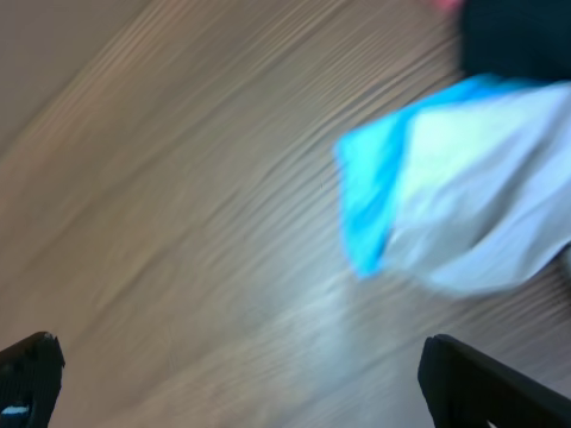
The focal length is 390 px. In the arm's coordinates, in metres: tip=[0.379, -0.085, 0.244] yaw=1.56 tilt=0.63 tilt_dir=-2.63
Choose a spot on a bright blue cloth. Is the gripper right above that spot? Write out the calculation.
Bright blue cloth: pixel (369, 152)
Spot straight below the gripper: (344, 284)
Error right in the image ≈ 0.025 m
Error up in the image ≈ 0.110 m
Image right, in the arm's axes = (cos(yaw), sin(yaw)) = (cos(1.56), sin(1.56)) = (0.011, 1.000)
Image up, in the arm's axes = (-sin(yaw), cos(yaw)) = (-1.000, 0.011)
Move = error right × image right + error up × image up = 0.025 × (0.011, 1.000) + 0.110 × (-1.000, 0.011) = (-0.110, 0.026) m
Goal = tip + move = (0.379, -0.085) + (-0.110, 0.026) = (0.269, -0.059) m
Length of the move = √((-0.110)² + 0.026²) = 0.113 m
Lined up (within 0.02 m)? 0.113 ≥ 0.02, so no
